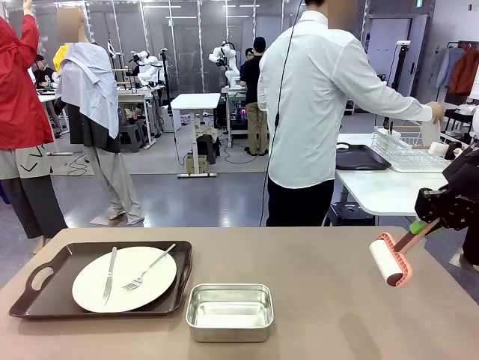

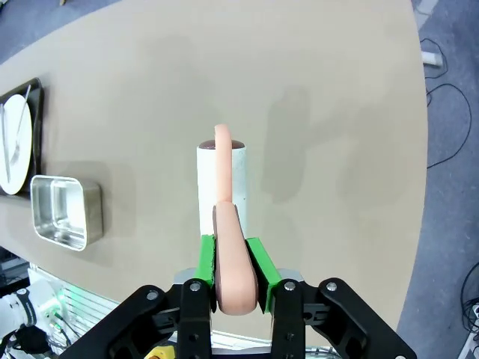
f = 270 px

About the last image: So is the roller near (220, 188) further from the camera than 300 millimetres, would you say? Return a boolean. False
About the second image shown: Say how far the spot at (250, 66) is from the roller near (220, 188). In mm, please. ~236 millimetres.
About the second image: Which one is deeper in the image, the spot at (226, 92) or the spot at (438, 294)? The spot at (438, 294).
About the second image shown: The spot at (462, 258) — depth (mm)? ~996 millimetres.
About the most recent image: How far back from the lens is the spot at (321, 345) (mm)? ~358 millimetres.
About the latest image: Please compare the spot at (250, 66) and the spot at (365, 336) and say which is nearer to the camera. The spot at (365, 336).
